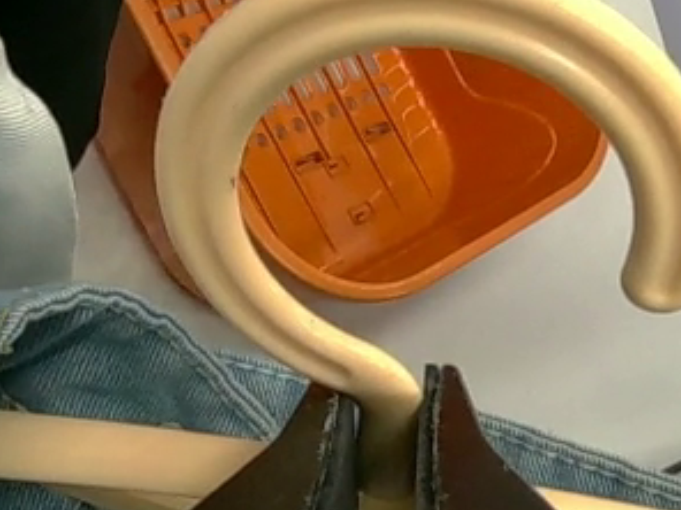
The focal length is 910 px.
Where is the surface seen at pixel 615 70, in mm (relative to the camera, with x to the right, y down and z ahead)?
(28, -19, 91)

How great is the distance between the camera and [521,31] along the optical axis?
0.300 ft

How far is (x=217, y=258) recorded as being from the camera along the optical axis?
0.394 feet

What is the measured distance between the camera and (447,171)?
678mm

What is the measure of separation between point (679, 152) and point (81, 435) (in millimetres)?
119

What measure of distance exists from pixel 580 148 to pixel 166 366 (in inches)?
17.00

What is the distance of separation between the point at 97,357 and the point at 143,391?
0.01 meters

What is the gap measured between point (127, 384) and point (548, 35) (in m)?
0.13

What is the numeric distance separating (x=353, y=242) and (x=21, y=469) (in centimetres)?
46.8

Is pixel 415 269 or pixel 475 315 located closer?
pixel 415 269

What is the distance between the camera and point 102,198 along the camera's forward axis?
56.7 centimetres

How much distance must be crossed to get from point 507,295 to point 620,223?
0.16 metres

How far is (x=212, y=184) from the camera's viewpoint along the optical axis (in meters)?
0.11

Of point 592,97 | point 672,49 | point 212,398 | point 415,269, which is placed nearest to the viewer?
point 592,97

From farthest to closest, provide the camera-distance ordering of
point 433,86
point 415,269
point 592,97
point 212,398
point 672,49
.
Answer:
1. point 672,49
2. point 433,86
3. point 415,269
4. point 212,398
5. point 592,97

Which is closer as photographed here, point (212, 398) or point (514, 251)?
point (212, 398)

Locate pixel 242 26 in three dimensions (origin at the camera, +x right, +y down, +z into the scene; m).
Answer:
(-0.010, -0.024, 0.098)

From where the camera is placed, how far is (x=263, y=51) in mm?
99

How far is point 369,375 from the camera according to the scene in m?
0.13

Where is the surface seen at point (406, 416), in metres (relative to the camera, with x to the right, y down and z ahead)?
(0.009, 0.021, 0.116)

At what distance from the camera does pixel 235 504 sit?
3.55 inches

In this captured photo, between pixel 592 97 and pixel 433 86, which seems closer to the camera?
pixel 592 97

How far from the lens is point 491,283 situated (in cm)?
70.7
